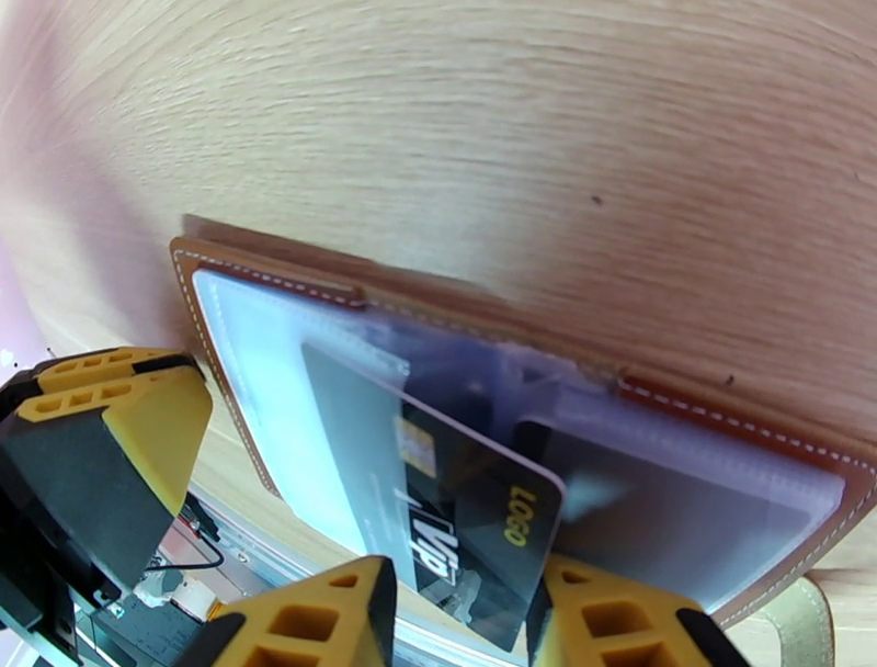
From the viewpoint of this photo, the dark VIP card at (464,512) is 8.0 cm away.
